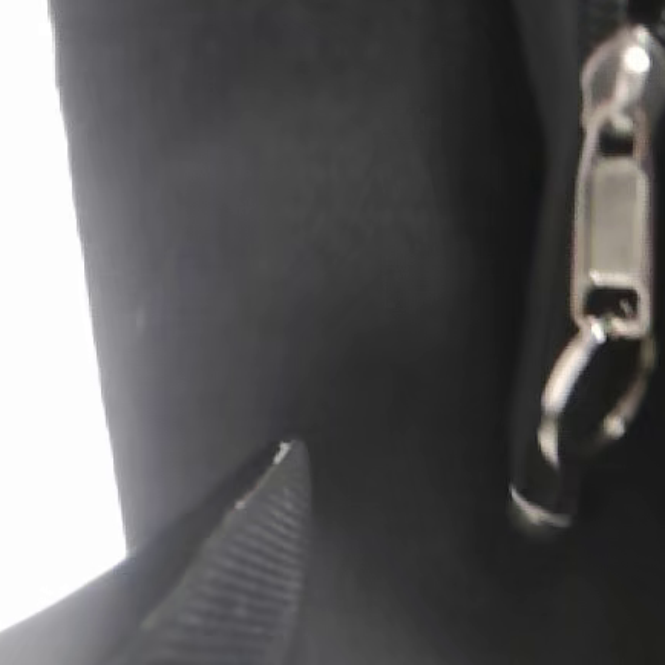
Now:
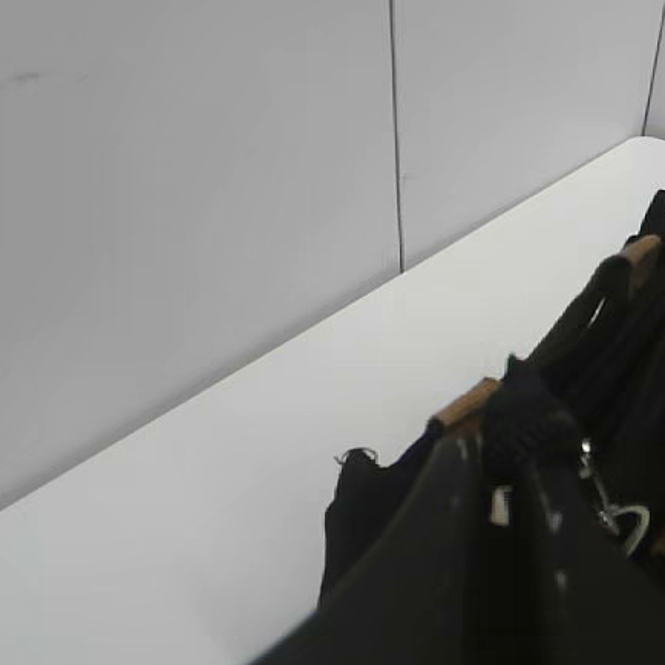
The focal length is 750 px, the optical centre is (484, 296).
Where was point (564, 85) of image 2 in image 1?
out of view
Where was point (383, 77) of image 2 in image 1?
out of view
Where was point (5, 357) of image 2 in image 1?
out of view
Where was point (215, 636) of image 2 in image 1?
out of view
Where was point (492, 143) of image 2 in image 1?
out of view
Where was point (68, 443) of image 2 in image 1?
out of view
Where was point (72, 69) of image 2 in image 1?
out of view
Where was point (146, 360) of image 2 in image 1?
out of view
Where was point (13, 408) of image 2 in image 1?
out of view
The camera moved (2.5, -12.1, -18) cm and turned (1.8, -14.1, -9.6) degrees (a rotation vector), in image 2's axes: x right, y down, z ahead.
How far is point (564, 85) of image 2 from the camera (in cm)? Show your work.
Same point in image 1: out of view, so can't triangulate
Depth ~ 72.6 cm
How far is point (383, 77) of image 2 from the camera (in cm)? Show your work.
Same point in image 1: out of view, so can't triangulate
Depth ~ 53.9 cm
